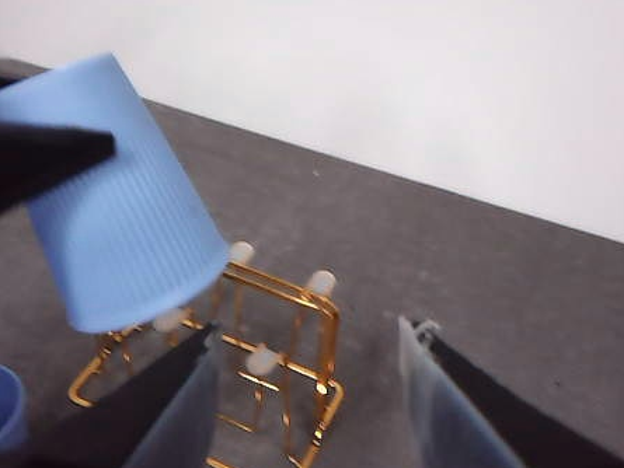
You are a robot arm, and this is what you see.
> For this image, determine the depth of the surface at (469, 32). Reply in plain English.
That's 754 mm.
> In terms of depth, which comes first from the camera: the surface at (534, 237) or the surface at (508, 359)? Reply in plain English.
The surface at (508, 359).
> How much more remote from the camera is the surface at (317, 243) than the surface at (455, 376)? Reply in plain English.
About 671 mm.
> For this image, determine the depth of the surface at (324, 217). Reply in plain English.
Roughly 817 mm from the viewpoint.
